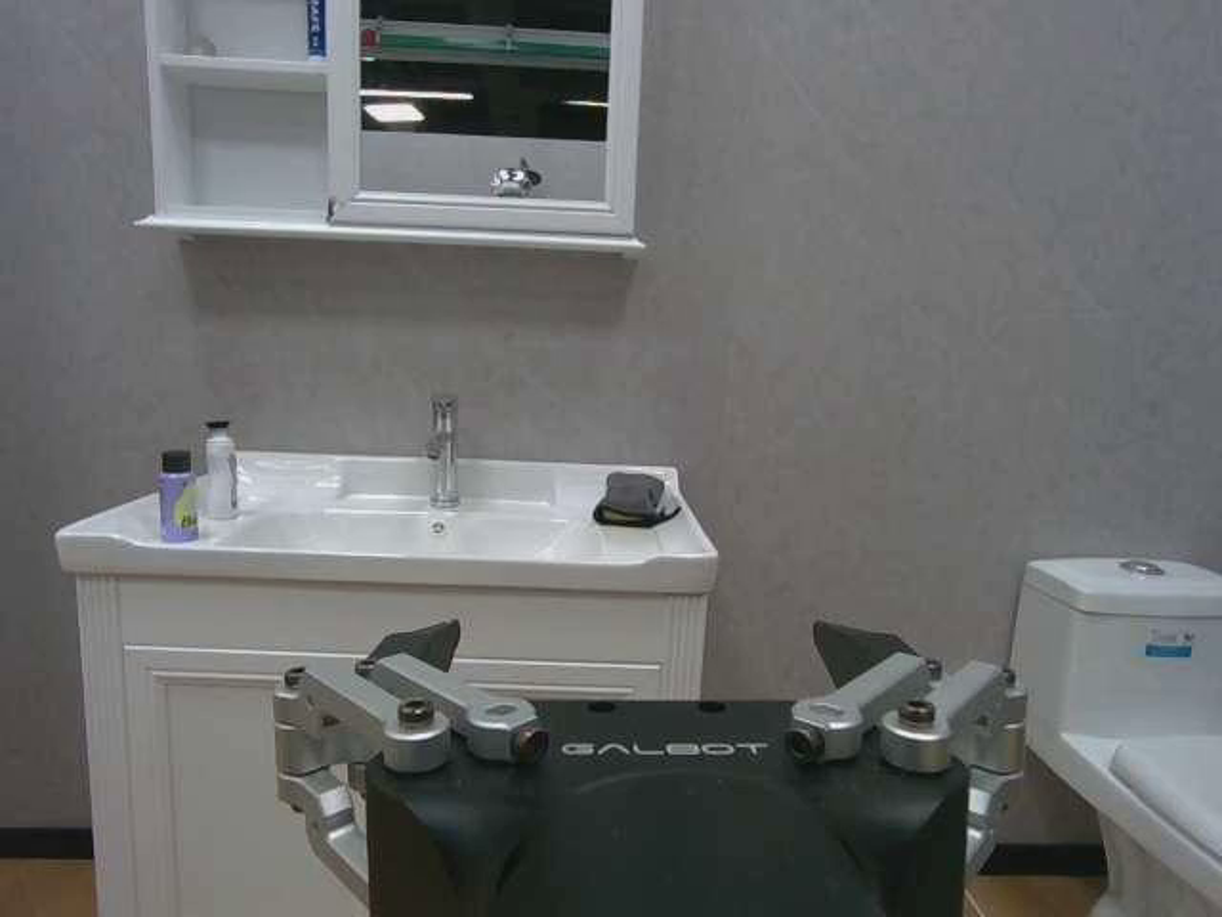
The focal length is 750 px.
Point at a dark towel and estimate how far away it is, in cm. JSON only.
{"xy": [634, 499], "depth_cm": 119.5}
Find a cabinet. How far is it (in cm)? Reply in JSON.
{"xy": [239, 144], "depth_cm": 123.6}
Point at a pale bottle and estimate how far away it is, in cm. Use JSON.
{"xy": [224, 476], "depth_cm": 110.1}
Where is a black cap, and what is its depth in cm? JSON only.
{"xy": [176, 463], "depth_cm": 96.9}
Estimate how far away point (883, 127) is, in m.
1.266
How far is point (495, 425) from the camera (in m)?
1.327
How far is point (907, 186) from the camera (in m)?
1.283
